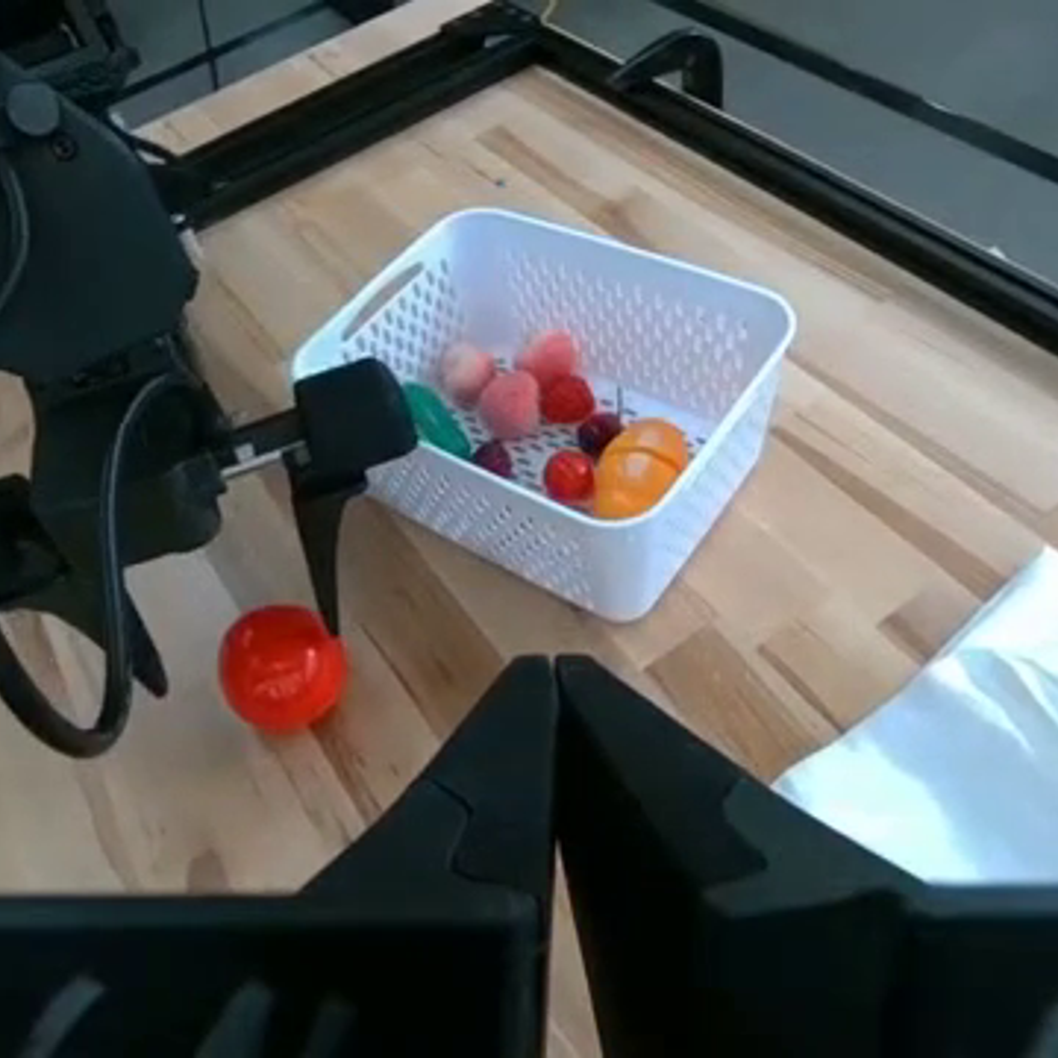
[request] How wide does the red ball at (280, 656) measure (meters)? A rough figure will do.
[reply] 0.05 m
